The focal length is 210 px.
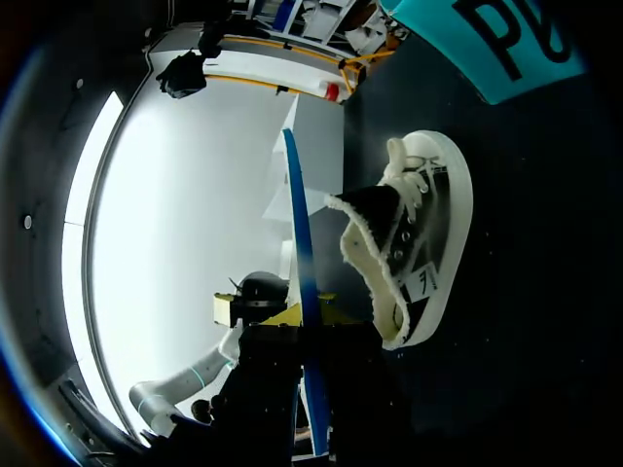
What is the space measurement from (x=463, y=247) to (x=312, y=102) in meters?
0.506

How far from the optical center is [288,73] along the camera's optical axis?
5.618 ft

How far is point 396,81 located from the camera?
0.298 m

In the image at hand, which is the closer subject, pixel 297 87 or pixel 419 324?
pixel 419 324

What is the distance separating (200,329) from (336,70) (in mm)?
2856

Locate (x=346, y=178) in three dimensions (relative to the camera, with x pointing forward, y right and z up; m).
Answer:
(0.470, 0.078, 0.124)

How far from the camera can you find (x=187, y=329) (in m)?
1.374

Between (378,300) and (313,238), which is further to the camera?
(313,238)

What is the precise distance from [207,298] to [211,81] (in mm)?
2101

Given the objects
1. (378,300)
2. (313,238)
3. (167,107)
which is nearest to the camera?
(378,300)

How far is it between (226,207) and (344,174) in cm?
132.6

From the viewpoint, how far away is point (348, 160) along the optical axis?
46.7 centimetres

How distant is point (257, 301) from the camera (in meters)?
0.229

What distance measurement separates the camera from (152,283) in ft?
4.277

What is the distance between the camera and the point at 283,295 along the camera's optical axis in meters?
0.247

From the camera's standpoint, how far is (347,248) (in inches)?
9.24

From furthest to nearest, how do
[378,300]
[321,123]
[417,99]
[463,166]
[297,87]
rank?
[297,87] > [321,123] > [417,99] > [378,300] > [463,166]

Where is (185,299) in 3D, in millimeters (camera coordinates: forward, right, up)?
(1397, -1047, -559)

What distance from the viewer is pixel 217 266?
4.959 feet

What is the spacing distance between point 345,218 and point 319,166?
0.133m

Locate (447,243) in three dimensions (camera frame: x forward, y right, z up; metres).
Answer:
(0.164, 0.127, -0.012)

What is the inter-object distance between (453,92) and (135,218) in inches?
79.42

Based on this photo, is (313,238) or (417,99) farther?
(313,238)
